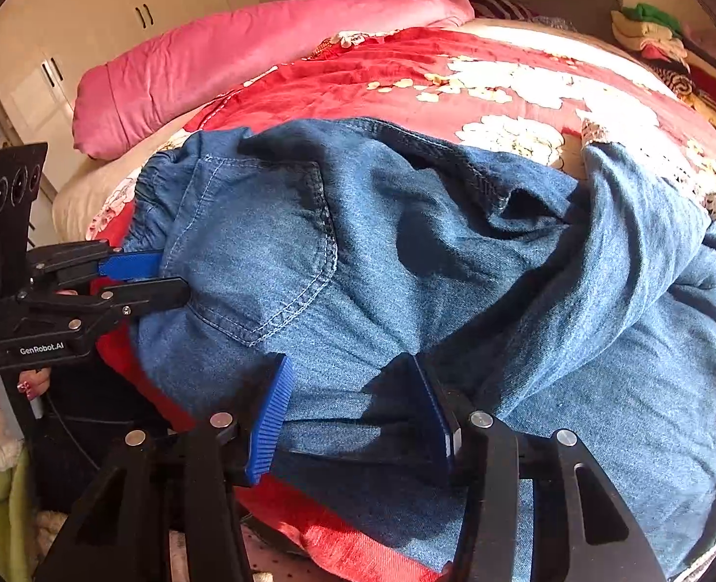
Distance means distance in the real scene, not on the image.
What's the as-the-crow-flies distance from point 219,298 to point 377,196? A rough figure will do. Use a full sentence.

The direct distance between point 219,298 and point 377,196 works out to 87mm.

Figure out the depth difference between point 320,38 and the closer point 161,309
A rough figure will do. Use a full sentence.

The additional distance from the camera to point 320,38, beyond point 161,309, is 357mm.

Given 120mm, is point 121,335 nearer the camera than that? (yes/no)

No.

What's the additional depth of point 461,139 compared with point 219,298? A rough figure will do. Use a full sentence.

Point 461,139 is farther from the camera than point 219,298 by 50mm.

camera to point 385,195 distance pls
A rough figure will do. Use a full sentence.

The range from the camera to point 385,195 is 130mm.

